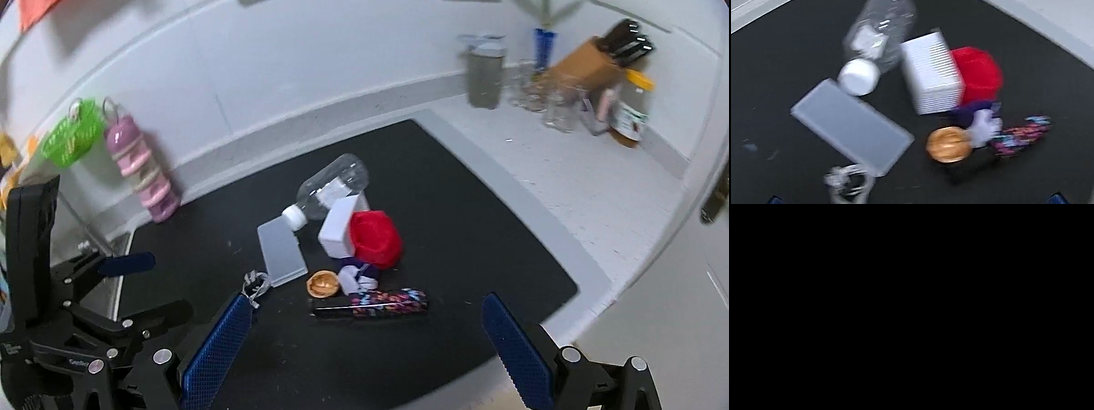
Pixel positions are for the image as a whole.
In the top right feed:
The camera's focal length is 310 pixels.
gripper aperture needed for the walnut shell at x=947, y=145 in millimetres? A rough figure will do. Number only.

41

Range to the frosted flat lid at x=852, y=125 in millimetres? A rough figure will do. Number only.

280

